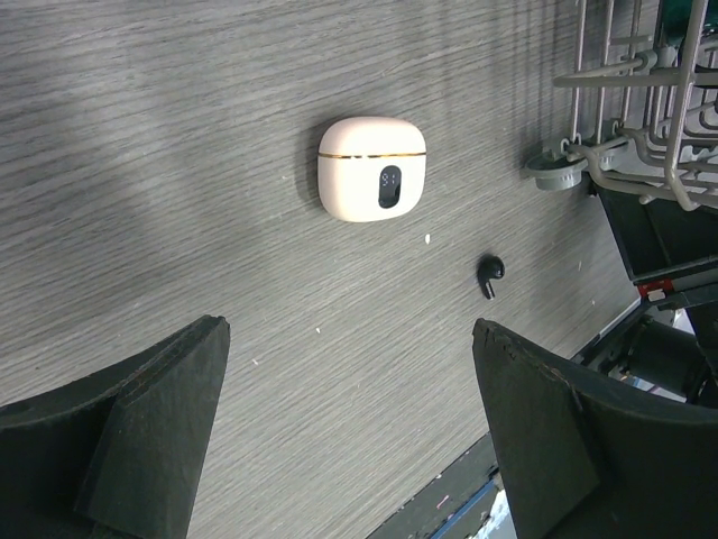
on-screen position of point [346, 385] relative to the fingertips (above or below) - Below.
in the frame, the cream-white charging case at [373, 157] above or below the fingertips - Above.
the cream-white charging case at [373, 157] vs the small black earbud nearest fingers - The cream-white charging case.
